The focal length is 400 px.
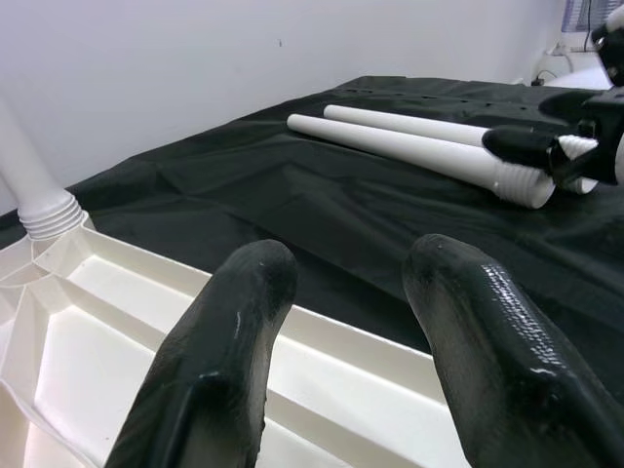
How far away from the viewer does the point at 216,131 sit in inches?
25.18

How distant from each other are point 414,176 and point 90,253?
0.346 m

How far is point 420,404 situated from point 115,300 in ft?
0.769

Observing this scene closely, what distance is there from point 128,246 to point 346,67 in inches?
25.48

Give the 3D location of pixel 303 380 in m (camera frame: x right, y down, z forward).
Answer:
(-0.006, 0.083, 0.223)

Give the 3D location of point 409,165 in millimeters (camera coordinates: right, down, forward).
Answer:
(115, -83, 487)

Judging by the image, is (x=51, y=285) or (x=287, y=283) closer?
(x=287, y=283)

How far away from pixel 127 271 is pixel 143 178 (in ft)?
0.681

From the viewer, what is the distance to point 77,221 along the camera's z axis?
1.164 ft

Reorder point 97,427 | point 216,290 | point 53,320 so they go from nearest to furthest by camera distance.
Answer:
point 216,290 < point 97,427 < point 53,320

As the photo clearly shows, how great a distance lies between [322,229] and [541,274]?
18.6cm

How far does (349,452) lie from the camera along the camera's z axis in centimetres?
18.9

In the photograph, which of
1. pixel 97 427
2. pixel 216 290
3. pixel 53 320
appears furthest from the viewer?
pixel 53 320

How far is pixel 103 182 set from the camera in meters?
0.494

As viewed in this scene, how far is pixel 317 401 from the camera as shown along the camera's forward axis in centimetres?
21.1

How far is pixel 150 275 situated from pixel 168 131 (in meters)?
0.317

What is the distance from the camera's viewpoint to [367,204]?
0.421 metres

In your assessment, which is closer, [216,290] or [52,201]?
[216,290]

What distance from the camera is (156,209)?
458mm

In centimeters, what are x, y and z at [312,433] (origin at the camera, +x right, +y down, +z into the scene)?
(-0.1, 10.1, 20.0)

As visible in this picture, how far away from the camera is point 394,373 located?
0.701ft

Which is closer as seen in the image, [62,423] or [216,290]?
[216,290]

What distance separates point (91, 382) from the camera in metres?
0.256
